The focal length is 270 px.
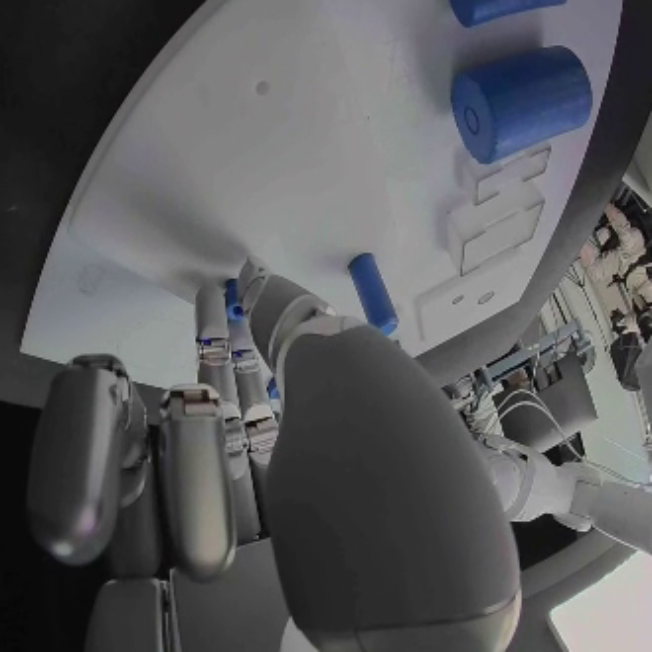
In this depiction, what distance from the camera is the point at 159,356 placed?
0.18 m

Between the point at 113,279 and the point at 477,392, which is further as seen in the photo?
the point at 477,392

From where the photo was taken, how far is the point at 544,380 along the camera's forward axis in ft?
3.85

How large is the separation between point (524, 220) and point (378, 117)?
0.406 ft

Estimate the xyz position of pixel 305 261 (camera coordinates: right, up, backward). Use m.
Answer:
(-0.012, 0.029, -0.151)

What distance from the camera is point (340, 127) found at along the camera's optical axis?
0.10 m

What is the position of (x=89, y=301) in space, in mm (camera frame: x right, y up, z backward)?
(-131, 17, -114)

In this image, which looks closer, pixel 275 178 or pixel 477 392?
pixel 275 178

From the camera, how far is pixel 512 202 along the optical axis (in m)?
0.14

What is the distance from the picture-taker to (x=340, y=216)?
0.14 meters

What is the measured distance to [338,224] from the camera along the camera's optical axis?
0.14m

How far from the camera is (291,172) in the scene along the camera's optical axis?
0.355 feet

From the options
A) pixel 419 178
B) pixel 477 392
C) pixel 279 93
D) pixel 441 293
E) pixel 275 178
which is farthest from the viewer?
pixel 477 392

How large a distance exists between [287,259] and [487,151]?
0.10m

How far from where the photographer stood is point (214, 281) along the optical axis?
13.0 centimetres

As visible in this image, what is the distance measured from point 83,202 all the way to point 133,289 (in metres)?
0.06

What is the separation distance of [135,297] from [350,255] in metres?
0.13

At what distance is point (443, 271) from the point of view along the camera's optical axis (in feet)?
0.70

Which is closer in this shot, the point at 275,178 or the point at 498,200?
the point at 275,178

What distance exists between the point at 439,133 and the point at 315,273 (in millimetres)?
93

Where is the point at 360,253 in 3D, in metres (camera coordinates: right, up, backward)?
(0.021, 0.036, -0.163)

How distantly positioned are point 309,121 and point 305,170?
1.9 cm

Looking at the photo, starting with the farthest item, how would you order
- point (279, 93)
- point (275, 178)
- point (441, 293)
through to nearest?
point (441, 293), point (275, 178), point (279, 93)
